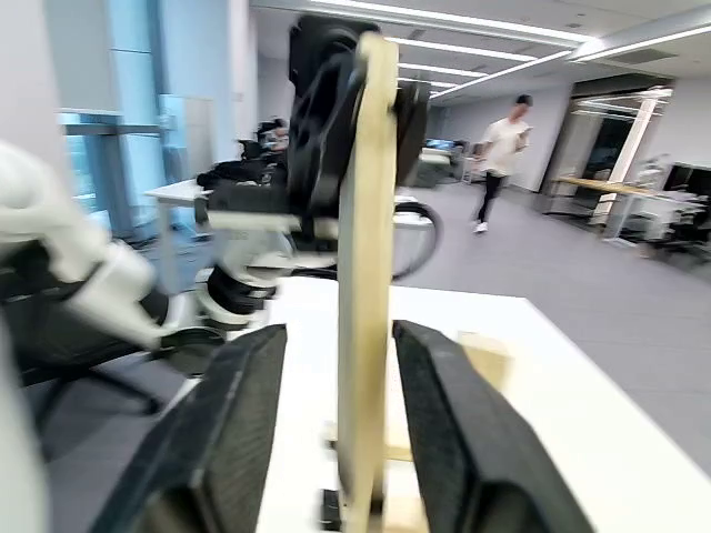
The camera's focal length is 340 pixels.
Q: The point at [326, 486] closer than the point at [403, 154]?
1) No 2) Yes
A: 1
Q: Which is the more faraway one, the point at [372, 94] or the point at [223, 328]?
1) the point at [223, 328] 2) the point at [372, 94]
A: 1
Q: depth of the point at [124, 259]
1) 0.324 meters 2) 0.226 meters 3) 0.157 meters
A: 1
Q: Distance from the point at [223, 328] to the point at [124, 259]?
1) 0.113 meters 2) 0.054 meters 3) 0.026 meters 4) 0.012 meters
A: 1
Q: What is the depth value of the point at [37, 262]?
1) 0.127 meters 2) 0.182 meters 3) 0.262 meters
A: 3
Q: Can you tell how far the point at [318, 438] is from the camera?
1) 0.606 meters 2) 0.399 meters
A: 2
